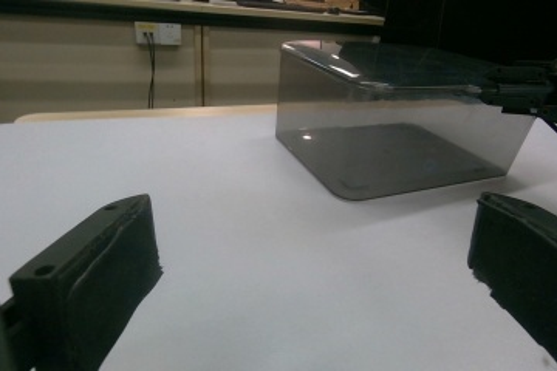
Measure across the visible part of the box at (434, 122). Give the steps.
Actual span ≈ 25.3 cm
Endpoints: (278, 117), (530, 126)
Span in pixels = √((530 - 278)² + (126 - 117)²) = 252 px
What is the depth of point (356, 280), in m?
0.212
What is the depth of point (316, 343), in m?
0.172
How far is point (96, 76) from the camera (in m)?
1.304
